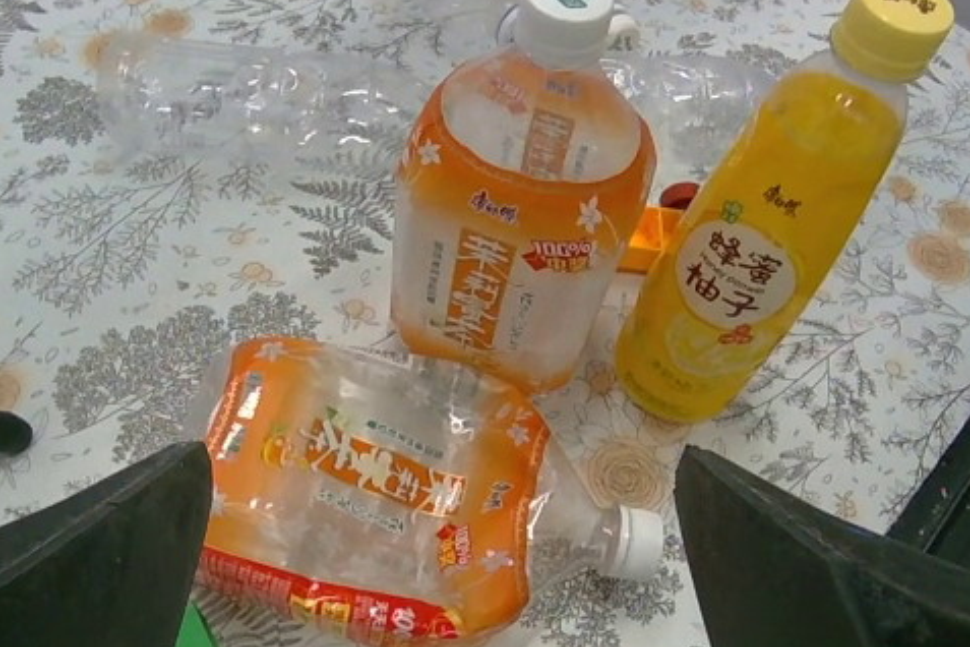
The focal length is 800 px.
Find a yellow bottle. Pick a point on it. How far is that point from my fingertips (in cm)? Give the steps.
Where the fingertips would meet: pixel (444, 466), depth ≈ 14.9 cm
Yellow bottle: pixel (777, 210), depth ≈ 28.4 cm
Ahead = object depth − fingertip depth = 28.4 − 14.9 = 13.5 cm
Right of the fingertips ≈ 11.8 cm
Down from the fingertips ≈ -7.5 cm
Total distance = √(ahead² + right² + down²) = √(13.5² + 11.8² + (-7.5)²) = 19.4 cm
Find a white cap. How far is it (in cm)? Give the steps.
Location: (564, 15)
Edge pixels: (519, 6), (608, 27)
Span in the image = √((608 − 519)² + (27 − 6)²) = 91 px
Actual span ≈ 2.9 cm
Depth = focal length × actual span ÷ span in the image = 800 × 2.9 ÷ 91 = 25.5 cm
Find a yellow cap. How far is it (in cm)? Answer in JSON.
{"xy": [895, 25], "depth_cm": 23.0}
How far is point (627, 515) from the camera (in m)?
0.330
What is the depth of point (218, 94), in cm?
49.5
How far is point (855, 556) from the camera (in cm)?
9.1
